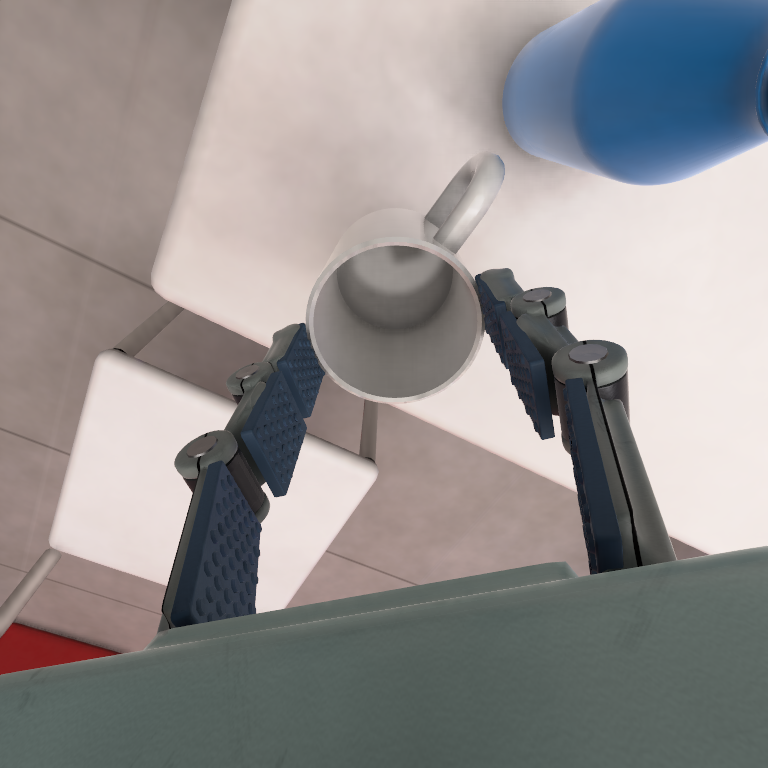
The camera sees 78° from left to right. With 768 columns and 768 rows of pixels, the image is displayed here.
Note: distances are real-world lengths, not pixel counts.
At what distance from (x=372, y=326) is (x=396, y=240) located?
9.2 centimetres

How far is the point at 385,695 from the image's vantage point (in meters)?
0.040

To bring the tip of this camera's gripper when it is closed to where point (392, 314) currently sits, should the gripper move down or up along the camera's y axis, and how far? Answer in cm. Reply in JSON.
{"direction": "up", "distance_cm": 2.5}

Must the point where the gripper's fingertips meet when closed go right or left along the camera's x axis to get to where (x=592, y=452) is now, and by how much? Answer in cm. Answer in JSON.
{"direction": "right", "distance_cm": 3.2}

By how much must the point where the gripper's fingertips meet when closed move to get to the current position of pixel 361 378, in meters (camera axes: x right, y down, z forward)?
(-0.014, 0.011, 0.036)

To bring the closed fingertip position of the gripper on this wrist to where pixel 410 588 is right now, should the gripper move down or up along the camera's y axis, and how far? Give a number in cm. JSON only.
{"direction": "down", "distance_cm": 3.7}

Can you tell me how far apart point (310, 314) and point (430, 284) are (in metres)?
0.087

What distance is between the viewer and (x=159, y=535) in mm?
796

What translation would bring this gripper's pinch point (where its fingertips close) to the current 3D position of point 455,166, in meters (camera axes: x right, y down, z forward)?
(0.036, -0.111, 0.097)

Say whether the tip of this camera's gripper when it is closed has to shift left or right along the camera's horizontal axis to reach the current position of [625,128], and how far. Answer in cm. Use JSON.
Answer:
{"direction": "right", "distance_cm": 6.5}

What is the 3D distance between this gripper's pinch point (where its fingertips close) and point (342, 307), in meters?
0.081

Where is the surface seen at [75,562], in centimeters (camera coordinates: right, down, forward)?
(-102.5, 59.3, 155.7)

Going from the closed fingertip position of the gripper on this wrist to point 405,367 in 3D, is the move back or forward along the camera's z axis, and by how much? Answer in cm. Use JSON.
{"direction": "forward", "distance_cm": 5.1}

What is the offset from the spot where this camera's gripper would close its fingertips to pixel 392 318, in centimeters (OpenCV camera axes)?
(0.0, -2.3, 8.5)

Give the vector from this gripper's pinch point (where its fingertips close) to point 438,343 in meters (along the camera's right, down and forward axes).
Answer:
(0.022, -0.006, 0.055)

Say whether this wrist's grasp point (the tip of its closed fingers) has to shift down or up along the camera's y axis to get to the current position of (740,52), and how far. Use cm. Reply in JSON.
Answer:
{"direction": "up", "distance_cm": 5.9}

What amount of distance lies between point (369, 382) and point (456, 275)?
7.1cm

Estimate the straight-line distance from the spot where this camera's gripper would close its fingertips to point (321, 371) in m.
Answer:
0.038

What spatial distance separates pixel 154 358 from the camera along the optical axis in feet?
3.833

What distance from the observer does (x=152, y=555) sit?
82.1 centimetres
